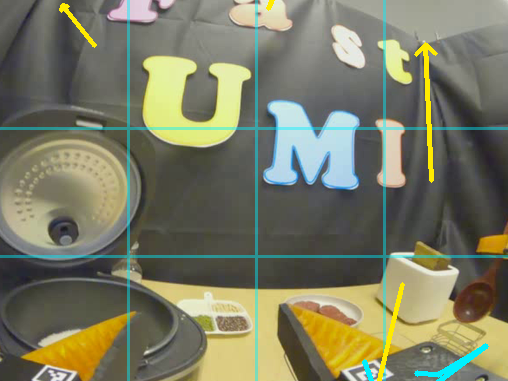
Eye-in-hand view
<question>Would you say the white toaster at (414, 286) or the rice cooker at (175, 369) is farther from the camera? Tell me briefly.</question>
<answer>the white toaster</answer>
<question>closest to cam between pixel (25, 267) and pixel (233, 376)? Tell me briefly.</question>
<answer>Going with pixel (25, 267).</answer>
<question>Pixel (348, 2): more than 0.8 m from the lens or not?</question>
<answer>yes</answer>
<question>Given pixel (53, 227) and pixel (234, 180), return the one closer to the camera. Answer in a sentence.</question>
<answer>It's pixel (53, 227).</answer>
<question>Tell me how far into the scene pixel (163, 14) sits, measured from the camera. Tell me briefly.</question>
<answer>About 0.795 m.</answer>
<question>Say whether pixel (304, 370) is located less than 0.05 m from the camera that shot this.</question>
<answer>no</answer>
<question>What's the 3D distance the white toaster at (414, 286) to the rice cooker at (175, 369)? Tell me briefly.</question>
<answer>Roughly 0.670 m in a straight line.</answer>
